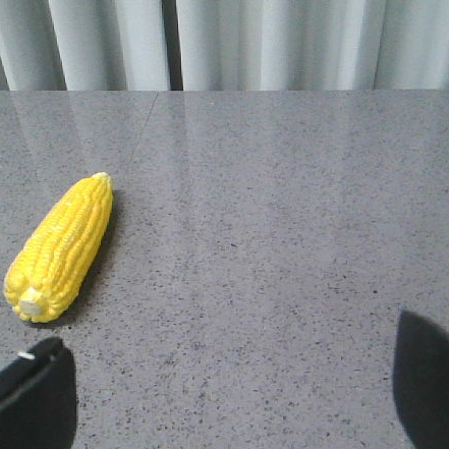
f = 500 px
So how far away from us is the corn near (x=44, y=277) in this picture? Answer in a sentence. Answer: Its depth is about 349 mm.
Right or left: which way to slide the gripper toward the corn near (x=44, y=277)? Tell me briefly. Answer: My answer: left.
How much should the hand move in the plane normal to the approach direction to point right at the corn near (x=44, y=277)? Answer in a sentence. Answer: You'd move 132 mm to the left and 81 mm down.
